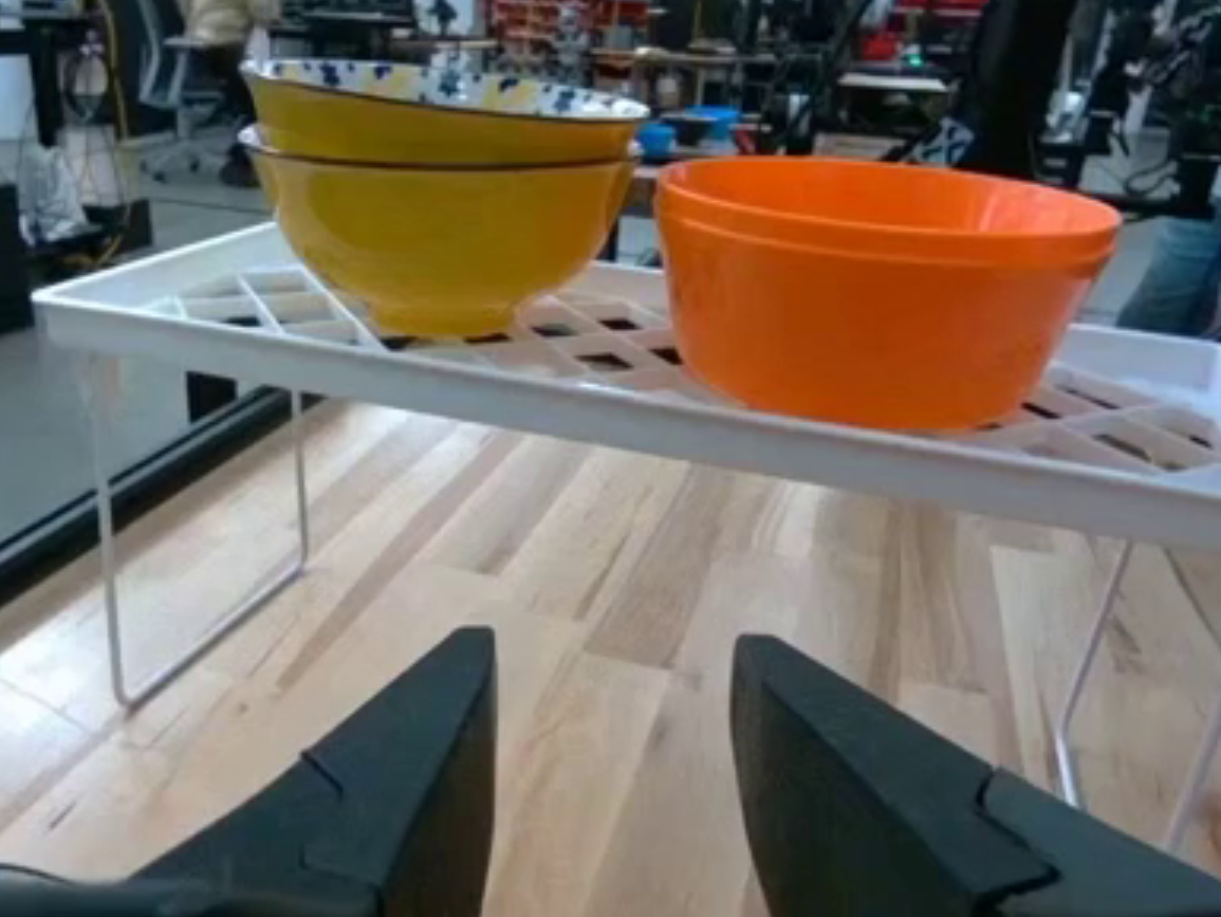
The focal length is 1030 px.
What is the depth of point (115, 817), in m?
0.329
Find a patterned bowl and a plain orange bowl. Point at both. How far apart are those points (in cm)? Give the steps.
Patterned bowl: at (347, 112), depth ~ 26.6 cm
Plain orange bowl: at (838, 337), depth ~ 24.4 cm
Gap in the image plane ~ 13.6 cm
Depth gap = 26.6 - 24.4 = 2.2 cm
Total distance = sqrt(gap in the image plane**2 + depth gap**2) = sqrt(13.6**2 + 2.2**2) = 13.8 cm
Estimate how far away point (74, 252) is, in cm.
371.5
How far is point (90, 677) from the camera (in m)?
0.395
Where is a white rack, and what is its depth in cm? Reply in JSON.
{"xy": [1098, 439], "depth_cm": 27.4}
